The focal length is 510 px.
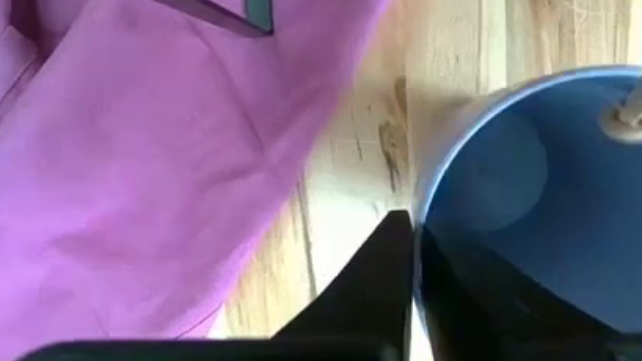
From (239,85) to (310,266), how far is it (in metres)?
0.087

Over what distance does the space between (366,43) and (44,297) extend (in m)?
0.185

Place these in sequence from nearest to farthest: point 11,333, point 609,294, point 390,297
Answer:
point 390,297 → point 609,294 → point 11,333

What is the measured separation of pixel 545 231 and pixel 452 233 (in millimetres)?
86

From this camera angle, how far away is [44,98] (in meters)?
0.210

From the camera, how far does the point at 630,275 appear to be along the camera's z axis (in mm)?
126

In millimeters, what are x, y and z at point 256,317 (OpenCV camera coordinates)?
(-29, 63, 245)

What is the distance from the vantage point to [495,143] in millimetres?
173

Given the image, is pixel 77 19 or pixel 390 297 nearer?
pixel 390 297

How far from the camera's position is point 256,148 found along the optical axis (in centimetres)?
22.4

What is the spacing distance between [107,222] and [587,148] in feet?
0.656

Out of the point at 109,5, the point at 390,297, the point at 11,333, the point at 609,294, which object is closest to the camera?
the point at 390,297

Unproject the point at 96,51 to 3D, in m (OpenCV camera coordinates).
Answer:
(-0.088, -0.051, 0.207)

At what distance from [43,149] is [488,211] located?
7.02 inches

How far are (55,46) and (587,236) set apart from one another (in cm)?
21.9

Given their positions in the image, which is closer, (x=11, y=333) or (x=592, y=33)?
(x=592, y=33)

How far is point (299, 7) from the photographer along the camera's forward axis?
21.7 cm

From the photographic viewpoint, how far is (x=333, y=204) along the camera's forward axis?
0.232m

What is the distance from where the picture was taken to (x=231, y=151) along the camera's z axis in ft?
0.746

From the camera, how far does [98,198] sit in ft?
0.770

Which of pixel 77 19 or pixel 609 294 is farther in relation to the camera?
pixel 77 19

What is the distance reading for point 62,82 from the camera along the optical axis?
0.208 meters

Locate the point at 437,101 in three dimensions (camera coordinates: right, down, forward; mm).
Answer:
(51, -35, 219)
